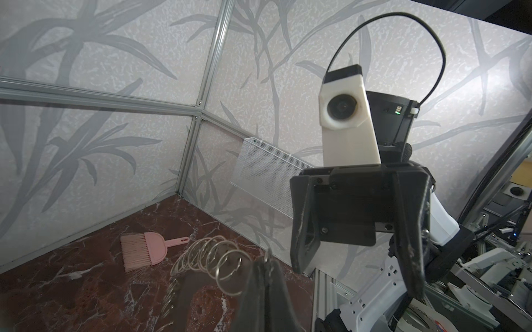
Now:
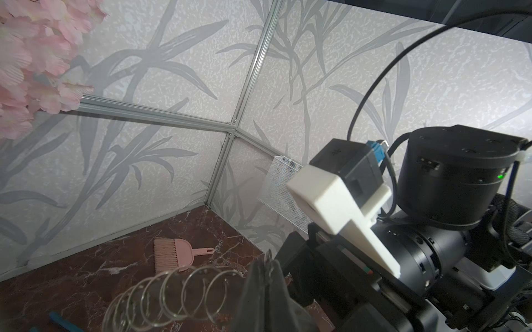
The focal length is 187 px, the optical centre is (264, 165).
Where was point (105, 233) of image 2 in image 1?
[60, 237]
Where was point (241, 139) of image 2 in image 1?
[209, 122]
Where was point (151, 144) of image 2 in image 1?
[102, 133]
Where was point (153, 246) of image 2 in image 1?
[120, 243]
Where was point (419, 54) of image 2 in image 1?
[379, 28]
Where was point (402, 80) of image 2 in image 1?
[364, 55]
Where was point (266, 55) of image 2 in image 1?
[228, 28]
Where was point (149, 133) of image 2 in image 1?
[98, 121]
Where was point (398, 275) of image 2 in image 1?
moved
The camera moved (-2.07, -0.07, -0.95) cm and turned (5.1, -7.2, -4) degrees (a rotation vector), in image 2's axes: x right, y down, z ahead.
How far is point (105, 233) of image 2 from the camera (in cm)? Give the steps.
Match in image 1: (60, 237)
Lens distortion: small
With the camera's turn undone = (60, 237) rotated by (-5.1, 7.2, 4) degrees = (96, 234)
Shift in x = 96 − 105 = -9 px, too small to triangulate
Estimated depth ≈ 58.6 cm
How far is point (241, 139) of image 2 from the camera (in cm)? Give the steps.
Match in image 1: (209, 122)
Lens distortion: small
With the camera's turn undone = (209, 122) rotated by (-5.1, 7.2, 4) degrees = (237, 137)
Shift in x = 237 − 241 = -4 px, too small to triangulate
Estimated depth ≈ 89.0 cm
